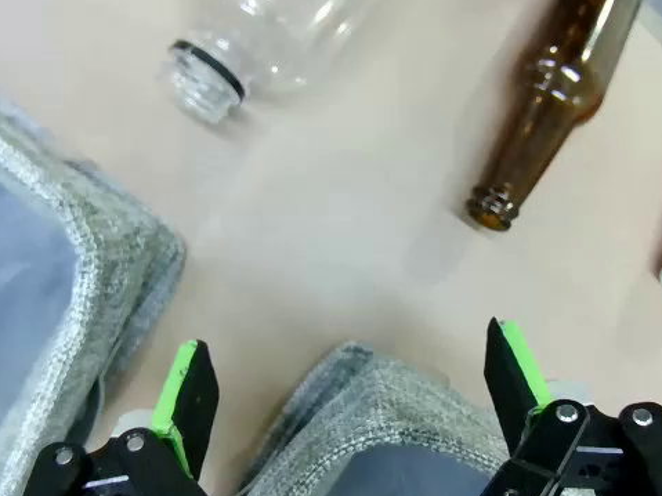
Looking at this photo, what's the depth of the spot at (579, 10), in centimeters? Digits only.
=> 23.5
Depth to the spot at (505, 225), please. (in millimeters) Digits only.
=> 235
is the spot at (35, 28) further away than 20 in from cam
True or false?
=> False
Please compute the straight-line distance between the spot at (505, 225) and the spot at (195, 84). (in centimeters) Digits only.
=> 16.2
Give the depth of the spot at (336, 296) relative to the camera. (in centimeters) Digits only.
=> 25.2
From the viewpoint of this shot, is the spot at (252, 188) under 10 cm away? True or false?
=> False
